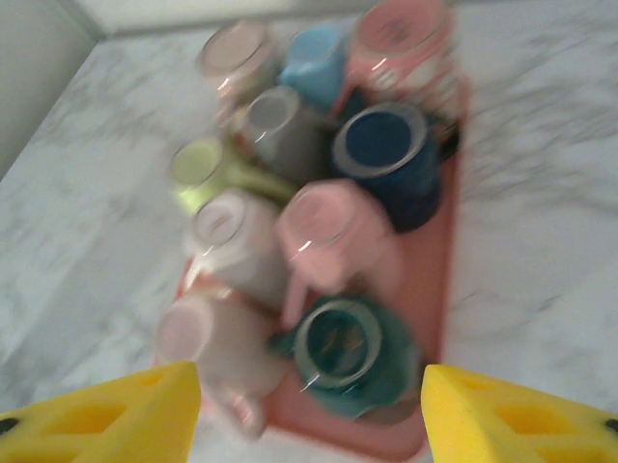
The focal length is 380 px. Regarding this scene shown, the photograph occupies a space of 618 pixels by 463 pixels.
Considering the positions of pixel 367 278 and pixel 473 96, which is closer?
pixel 367 278

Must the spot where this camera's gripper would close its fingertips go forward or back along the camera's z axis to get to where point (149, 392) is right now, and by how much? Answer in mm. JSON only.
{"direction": "back", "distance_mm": 20}

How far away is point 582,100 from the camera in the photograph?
347mm

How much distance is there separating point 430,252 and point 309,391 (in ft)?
0.575

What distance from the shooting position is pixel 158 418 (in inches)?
2.78

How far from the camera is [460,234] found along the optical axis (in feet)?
1.095

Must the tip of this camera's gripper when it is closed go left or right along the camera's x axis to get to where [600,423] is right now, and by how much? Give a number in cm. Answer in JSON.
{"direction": "right", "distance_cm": 4.7}

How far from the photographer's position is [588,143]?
1.079 ft

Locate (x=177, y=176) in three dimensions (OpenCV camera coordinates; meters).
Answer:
(-0.118, -0.053, 0.339)

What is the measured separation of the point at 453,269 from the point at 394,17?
0.702 feet

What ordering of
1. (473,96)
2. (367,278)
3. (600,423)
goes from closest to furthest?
1. (600,423)
2. (367,278)
3. (473,96)

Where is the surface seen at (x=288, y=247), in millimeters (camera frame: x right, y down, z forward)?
(-14, 9, 263)

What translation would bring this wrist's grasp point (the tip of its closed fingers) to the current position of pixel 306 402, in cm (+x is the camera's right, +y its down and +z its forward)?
(-0.2, 10.4, 22.2)

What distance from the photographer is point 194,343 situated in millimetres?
259

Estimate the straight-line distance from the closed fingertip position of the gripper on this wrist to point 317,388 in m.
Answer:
0.128

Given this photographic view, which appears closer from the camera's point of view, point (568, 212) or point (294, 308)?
point (294, 308)

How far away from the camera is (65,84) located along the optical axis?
2.553 feet

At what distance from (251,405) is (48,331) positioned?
31.8 centimetres

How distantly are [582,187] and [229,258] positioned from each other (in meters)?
0.295

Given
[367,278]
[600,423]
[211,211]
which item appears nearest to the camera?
[600,423]

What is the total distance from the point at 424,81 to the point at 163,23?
622 millimetres

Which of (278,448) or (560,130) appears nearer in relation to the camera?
(278,448)

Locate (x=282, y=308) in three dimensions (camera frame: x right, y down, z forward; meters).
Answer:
(-0.023, 0.065, 0.336)

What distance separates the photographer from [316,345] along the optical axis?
8.65 inches

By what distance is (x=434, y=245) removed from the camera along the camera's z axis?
0.335 meters

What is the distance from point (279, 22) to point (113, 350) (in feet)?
1.663

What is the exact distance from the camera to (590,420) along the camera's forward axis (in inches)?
2.49
